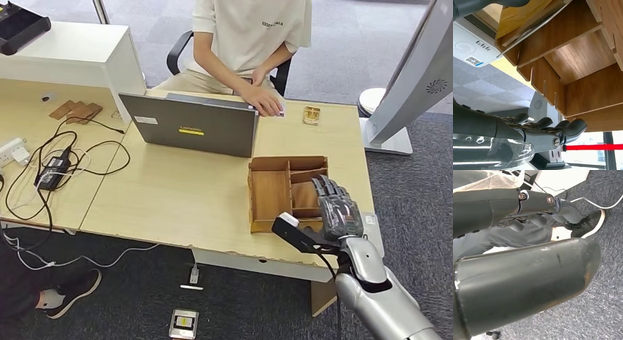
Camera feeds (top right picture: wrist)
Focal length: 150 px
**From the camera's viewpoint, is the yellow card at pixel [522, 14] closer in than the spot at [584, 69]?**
Yes

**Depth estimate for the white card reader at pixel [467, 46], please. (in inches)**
The depth is 9.0 in.

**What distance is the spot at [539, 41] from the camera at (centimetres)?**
Roughly 15.9 cm.

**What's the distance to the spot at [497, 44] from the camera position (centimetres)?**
Roughly 15.9 cm from the viewpoint.

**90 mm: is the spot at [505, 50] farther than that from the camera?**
Yes

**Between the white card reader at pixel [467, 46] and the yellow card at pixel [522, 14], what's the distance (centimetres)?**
About 12.4 cm.

